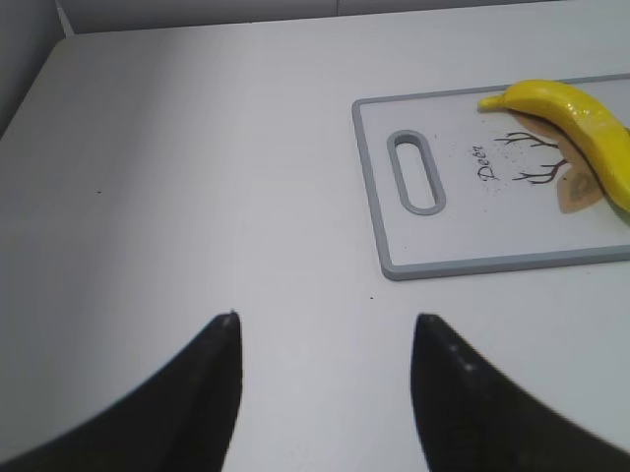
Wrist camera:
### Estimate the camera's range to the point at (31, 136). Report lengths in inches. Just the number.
20.8

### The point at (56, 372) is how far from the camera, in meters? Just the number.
0.356

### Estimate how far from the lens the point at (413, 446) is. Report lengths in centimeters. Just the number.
31.0

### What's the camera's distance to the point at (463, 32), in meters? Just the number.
0.603

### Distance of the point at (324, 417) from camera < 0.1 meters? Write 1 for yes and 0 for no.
0

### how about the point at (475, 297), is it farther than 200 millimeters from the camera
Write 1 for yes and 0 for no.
1

